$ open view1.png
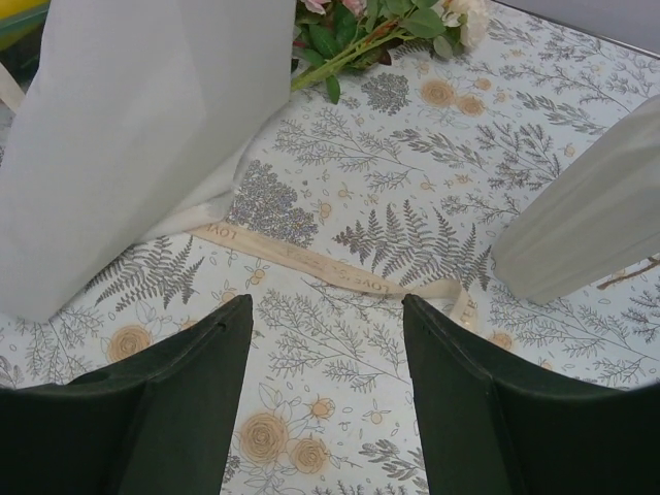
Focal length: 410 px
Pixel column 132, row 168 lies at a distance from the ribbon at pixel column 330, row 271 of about 195 millimeters.
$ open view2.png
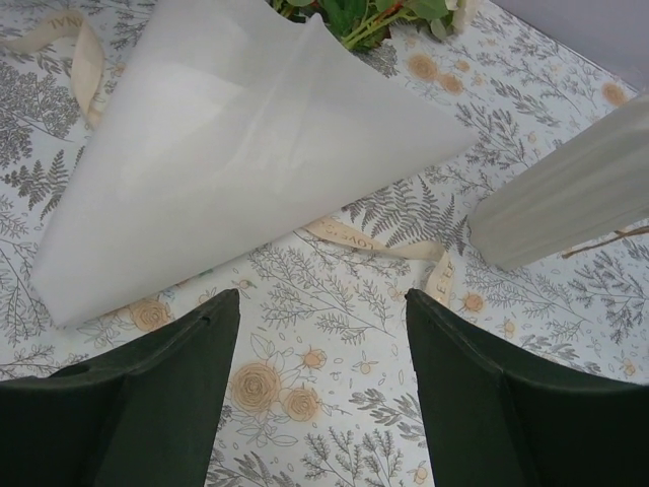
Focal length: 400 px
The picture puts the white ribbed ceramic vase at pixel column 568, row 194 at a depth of 301 millimeters.
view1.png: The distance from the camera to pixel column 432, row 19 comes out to 440 millimeters.
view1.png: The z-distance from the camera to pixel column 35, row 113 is 284 millimeters.
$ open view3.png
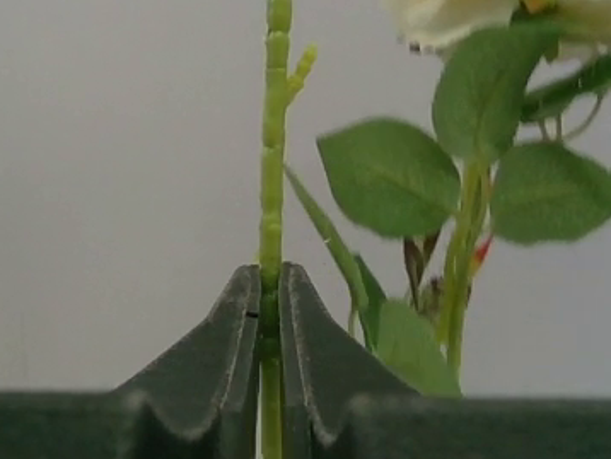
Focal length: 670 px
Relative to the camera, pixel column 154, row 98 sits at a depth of 516 millimeters.
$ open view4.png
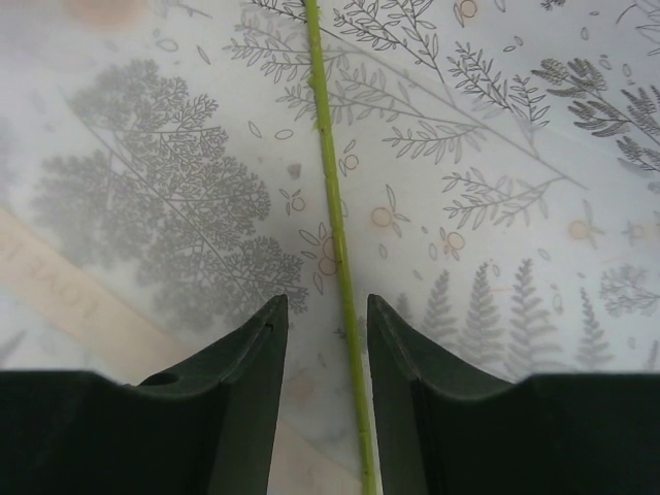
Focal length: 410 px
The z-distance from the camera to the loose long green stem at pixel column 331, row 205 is 171 millimeters.
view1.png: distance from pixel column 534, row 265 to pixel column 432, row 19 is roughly 293 millimeters
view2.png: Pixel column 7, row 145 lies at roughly 348 millimeters from the camera.
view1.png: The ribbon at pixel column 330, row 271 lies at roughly 394 millimeters from the camera.
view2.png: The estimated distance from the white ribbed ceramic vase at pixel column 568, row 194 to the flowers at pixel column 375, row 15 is 295 millimeters.
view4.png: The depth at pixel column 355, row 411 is 175 millimeters.
